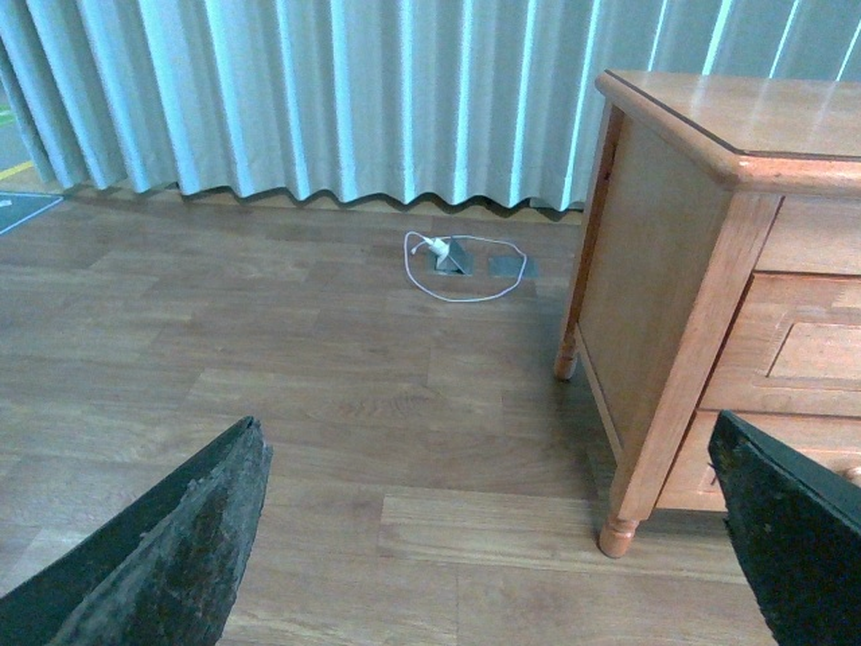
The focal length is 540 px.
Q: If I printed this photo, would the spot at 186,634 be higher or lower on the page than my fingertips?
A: Lower.
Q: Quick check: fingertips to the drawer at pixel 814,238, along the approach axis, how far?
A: Approx. 0.32 metres.
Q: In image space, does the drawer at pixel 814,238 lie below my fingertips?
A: No.
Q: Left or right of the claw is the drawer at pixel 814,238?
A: Right.
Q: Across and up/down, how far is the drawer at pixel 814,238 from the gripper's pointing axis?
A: 0.29 metres to the right / 0.08 metres down.
